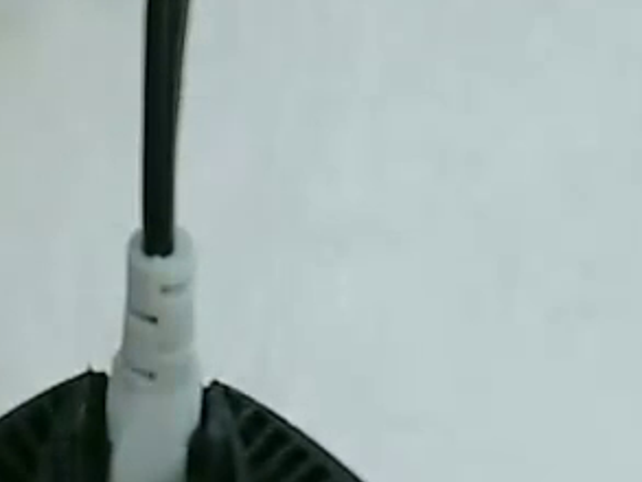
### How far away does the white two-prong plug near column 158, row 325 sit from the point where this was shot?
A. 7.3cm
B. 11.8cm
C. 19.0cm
B.

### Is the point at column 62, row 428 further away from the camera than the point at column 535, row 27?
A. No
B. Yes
A.

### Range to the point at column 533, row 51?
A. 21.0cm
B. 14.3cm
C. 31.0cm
A.

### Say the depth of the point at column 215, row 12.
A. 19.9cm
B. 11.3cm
A.

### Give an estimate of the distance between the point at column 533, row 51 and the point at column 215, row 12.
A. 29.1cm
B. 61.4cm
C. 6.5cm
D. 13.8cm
C.

